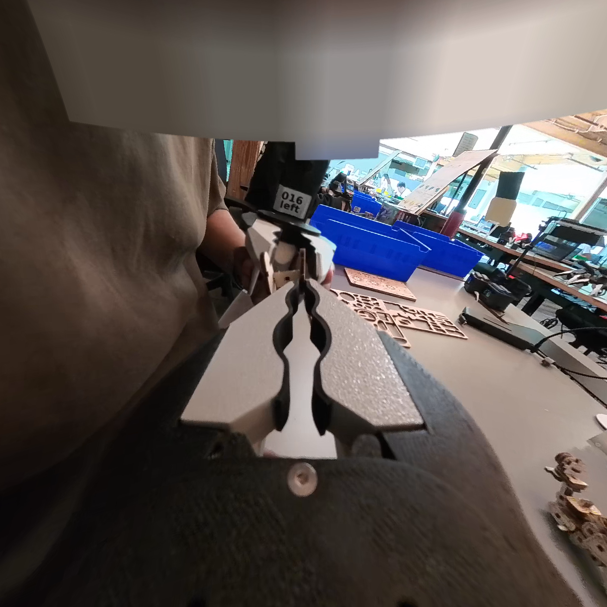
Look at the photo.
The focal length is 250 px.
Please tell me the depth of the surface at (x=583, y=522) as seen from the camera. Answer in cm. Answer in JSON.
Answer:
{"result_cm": 20.9}
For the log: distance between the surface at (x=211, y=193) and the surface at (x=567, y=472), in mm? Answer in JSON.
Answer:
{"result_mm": 494}
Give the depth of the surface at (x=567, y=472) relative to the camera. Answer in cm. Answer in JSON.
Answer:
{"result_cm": 22.5}
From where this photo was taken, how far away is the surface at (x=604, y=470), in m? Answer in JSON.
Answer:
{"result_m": 0.298}
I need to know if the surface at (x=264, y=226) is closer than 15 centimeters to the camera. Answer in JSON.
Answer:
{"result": false}
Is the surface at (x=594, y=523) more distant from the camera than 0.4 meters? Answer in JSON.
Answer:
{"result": false}
